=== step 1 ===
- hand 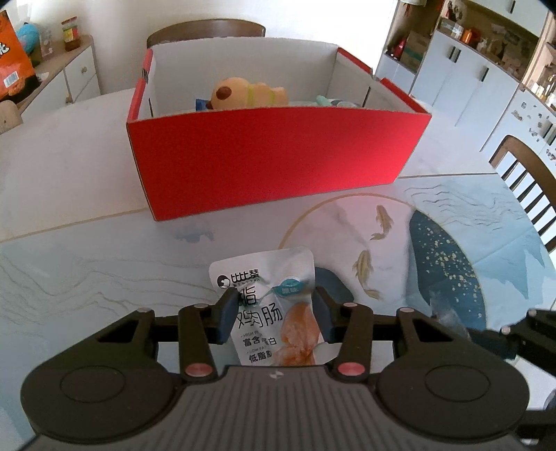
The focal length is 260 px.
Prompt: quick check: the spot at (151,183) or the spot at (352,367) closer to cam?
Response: The spot at (352,367).

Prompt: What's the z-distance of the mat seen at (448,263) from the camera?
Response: It's 24.5 centimetres away.

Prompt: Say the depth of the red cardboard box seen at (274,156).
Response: 20.4 centimetres or so.

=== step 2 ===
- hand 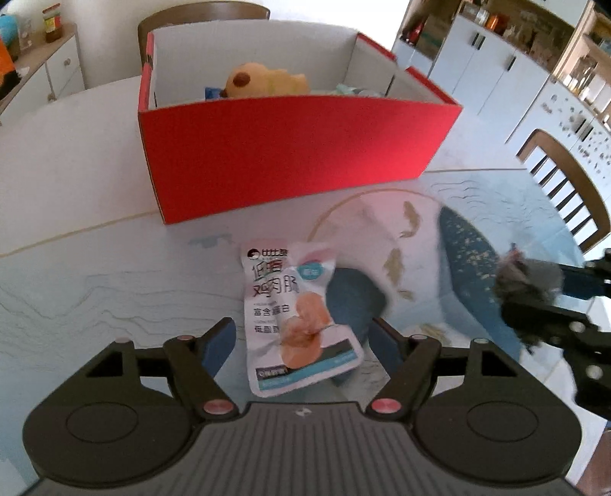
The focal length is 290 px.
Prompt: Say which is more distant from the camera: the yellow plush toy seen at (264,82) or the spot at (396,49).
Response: Probably the spot at (396,49).

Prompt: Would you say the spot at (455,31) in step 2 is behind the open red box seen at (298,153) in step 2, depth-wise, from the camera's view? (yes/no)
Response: Yes

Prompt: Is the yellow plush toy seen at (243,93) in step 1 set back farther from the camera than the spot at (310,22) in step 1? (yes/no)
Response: No

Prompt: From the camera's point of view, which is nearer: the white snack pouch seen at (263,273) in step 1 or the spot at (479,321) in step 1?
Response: The white snack pouch seen at (263,273) in step 1.

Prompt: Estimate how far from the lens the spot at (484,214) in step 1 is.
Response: That's 31.1 centimetres.

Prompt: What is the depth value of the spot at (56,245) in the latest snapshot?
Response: Around 18.4 centimetres.

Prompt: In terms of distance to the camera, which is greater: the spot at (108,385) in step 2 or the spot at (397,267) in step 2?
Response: The spot at (397,267) in step 2 sits farther back.

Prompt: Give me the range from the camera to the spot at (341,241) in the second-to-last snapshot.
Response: Depth: 24.2 centimetres.

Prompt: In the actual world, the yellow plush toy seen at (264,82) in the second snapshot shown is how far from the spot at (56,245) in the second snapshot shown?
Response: Roughly 22.6 centimetres.

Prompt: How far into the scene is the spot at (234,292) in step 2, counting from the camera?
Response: 20.0 centimetres or so.

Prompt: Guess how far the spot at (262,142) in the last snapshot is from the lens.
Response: Close to 18.2 centimetres.

